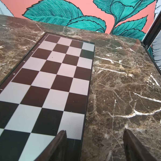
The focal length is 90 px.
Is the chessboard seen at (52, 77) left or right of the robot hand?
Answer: My answer: left.
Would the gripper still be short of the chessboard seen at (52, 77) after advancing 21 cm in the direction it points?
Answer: nope
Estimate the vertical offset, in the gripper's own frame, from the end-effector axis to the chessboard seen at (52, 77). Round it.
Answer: 2 cm up.
